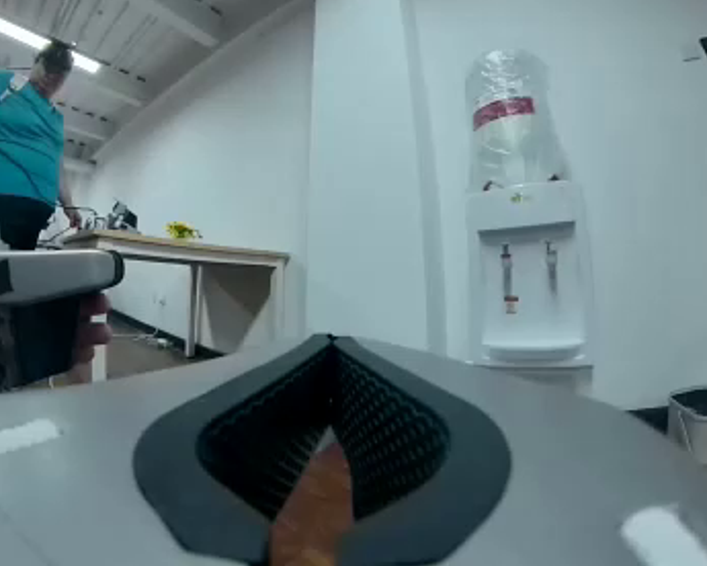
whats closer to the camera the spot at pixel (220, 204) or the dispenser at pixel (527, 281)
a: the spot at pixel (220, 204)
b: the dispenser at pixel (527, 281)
b: the dispenser at pixel (527, 281)
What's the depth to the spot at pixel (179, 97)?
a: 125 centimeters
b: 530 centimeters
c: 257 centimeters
c: 257 centimeters
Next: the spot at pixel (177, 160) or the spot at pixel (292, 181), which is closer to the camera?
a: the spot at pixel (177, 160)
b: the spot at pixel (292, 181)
b: the spot at pixel (292, 181)
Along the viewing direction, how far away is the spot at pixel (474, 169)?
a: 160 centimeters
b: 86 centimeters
b: 86 centimeters
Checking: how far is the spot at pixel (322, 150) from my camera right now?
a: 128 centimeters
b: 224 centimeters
a: 128 centimeters
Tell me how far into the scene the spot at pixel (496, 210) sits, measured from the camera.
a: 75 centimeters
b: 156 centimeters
a: 75 centimeters
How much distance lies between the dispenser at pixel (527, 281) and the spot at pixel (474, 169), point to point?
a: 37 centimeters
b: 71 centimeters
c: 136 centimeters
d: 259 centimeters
a: 37 centimeters
